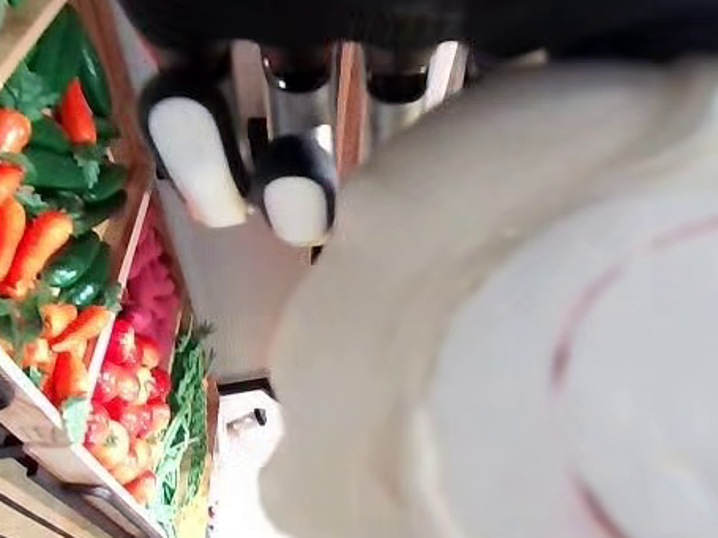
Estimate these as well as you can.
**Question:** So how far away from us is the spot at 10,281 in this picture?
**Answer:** Roughly 570 millimeters.

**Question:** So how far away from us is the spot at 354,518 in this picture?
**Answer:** Roughly 69 millimeters.

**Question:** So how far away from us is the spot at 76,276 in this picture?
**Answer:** Roughly 757 millimeters.

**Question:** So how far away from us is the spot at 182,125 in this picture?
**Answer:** Roughly 96 millimeters.

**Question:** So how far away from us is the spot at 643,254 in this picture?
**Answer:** Roughly 56 millimeters.

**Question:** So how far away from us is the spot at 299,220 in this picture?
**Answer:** Roughly 107 millimeters.

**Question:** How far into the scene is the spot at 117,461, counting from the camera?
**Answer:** Around 776 millimeters.

